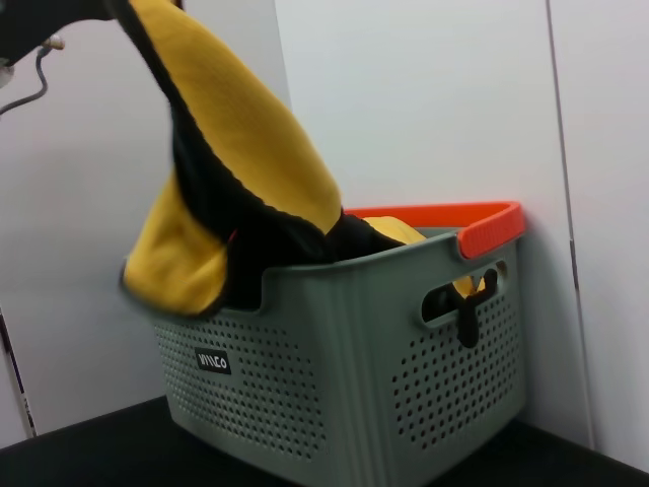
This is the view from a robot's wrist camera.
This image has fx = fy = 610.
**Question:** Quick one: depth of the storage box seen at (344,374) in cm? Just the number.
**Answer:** 43.5

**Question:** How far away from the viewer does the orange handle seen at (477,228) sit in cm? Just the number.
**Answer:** 47.8

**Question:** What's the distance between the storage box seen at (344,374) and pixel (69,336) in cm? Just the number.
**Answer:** 40.9

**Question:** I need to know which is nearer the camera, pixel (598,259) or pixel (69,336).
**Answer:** pixel (598,259)

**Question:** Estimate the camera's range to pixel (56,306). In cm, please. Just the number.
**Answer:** 69.7

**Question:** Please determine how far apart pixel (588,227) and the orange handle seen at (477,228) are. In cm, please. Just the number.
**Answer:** 11.5

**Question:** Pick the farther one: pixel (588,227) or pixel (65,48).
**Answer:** pixel (65,48)

